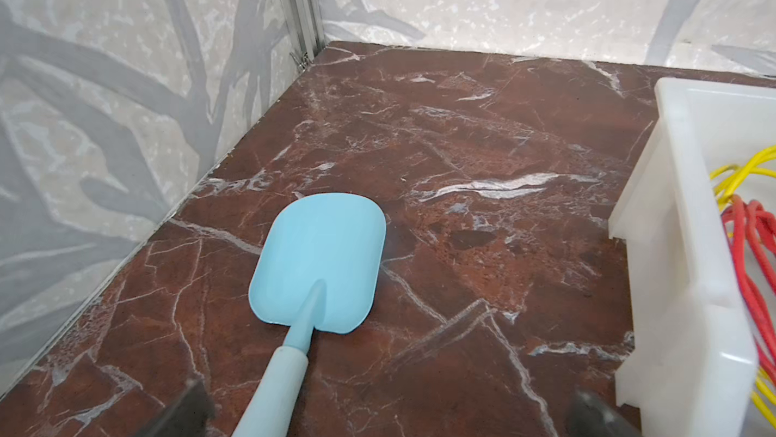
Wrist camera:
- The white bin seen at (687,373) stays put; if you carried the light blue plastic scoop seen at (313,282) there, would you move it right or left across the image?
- Right
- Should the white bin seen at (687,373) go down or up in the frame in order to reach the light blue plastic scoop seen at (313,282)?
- Up
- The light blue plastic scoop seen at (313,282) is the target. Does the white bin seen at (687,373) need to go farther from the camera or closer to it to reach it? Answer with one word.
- Farther
